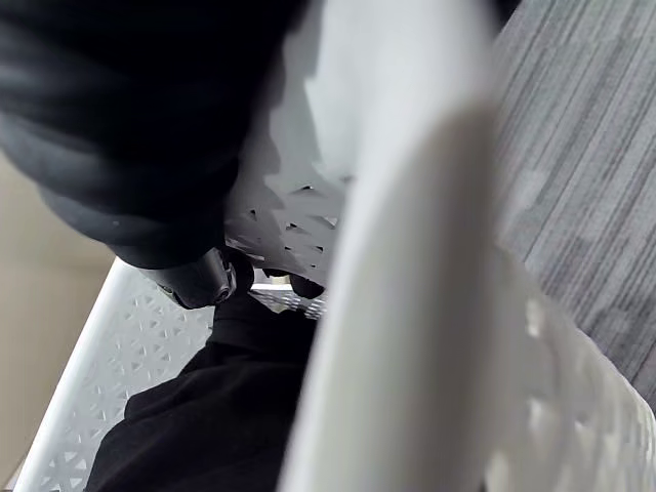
Which sits in front relative to the camera, pixel <548, 422> or the black garment at <214, 419>?
Going with pixel <548, 422>.
Report the depth value at pixel <478, 468>.
Roughly 6.7 cm.
Which has more distance from the camera: pixel <578, 459> or pixel <597, 221>?
Pixel <597, 221>.
Farther one, pixel <540, 366> or pixel <645, 67>?
That would be pixel <645, 67>.
Measure how far the black garment at <214, 419> and pixel <478, 468> are from each other.
About 9.0 cm apart.
Please compute the straight-line distance between pixel <597, 221> and pixel <399, 298>.
~57.1 cm
